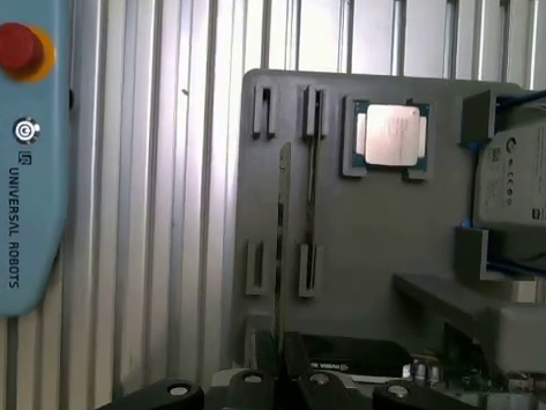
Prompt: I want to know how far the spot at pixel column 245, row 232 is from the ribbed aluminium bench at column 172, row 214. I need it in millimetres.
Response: Approximately 56 millimetres.

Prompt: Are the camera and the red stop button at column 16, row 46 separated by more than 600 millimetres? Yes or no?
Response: No.

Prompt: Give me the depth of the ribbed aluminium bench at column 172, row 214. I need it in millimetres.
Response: Approximately 333 millimetres.

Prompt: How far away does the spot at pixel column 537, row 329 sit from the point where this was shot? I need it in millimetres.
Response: Approximately 205 millimetres.

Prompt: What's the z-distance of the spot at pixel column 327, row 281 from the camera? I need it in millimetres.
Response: Approximately 335 millimetres.

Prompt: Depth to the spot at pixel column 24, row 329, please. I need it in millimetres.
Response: Approximately 322 millimetres.

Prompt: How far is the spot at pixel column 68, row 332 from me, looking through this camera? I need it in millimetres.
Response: Approximately 326 millimetres.

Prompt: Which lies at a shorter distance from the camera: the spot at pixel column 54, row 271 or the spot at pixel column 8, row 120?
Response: The spot at pixel column 8, row 120.

